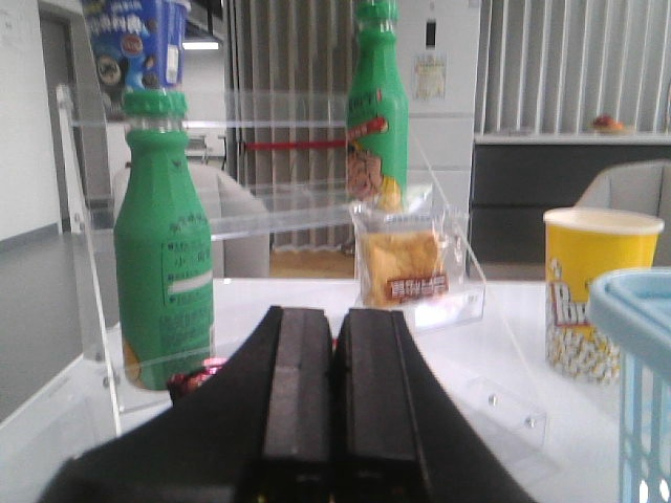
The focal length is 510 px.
- What's the distance to the green bottle at 164,253 from the camera position? Roughly is fine. Say it as you would aloud.
- thirty-four centimetres
- What's the distance to the bread at 404,265 from the camera position? Roughly is fine. Say it as you would aloud.
- forty-eight centimetres
- What's the distance to the point at 514,328 from the camera position? Roughly is fine. Say it as you would aloud.
- seventy-four centimetres
- What's the distance to the point at 304,487 from the camera position? Roughly is fine. Say it as you would aloud.
- seven centimetres
- What's the distance to the point at 163,163 from the camera position? Roughly is fine. Say it as you would aloud.
- thirty-five centimetres
